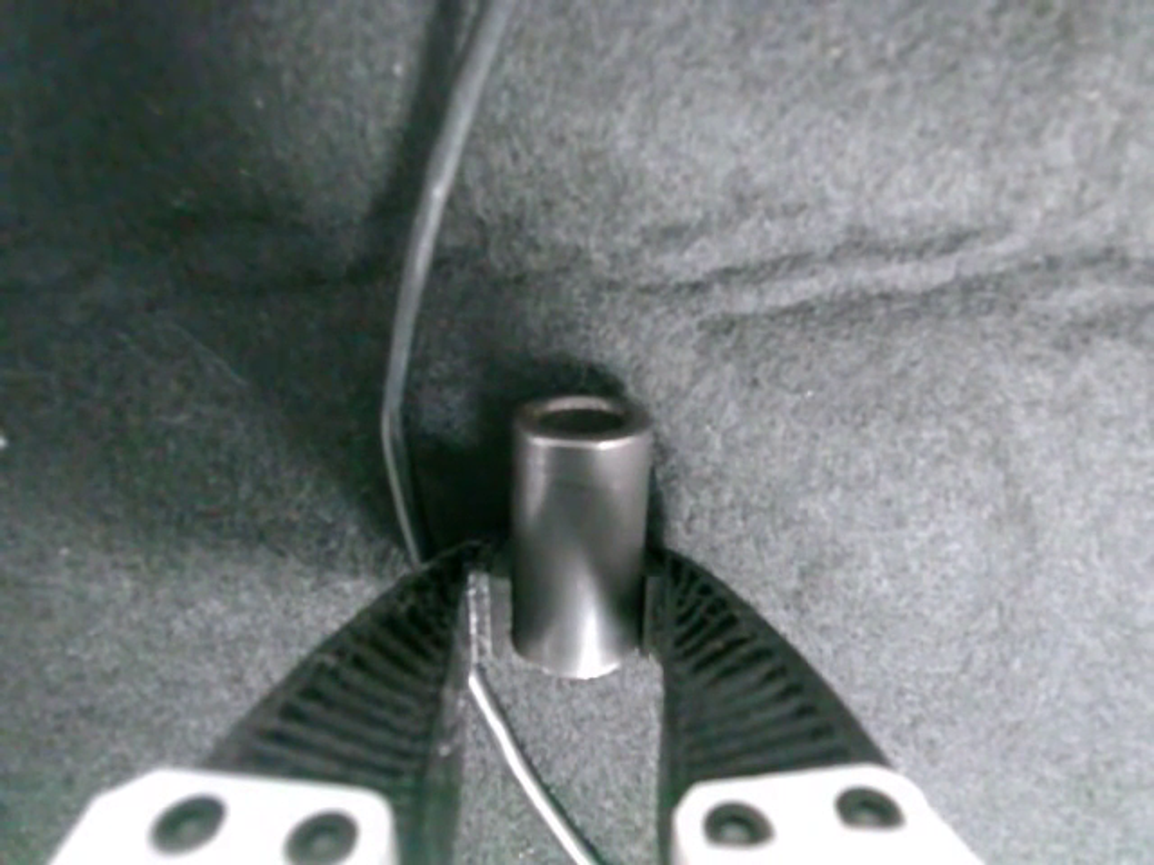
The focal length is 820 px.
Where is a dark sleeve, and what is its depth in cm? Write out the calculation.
Location: (577, 525)
Endpoints: (511, 537), (646, 537)
Span in the image = 646 - 511 = 135 px
Real span ≈ 2.1 cm
Distance = focal length × real span / span in the image = 820 × 2.1 / 135 = 12.8 cm
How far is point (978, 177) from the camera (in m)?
0.135
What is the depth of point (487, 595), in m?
0.125
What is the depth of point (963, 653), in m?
0.162
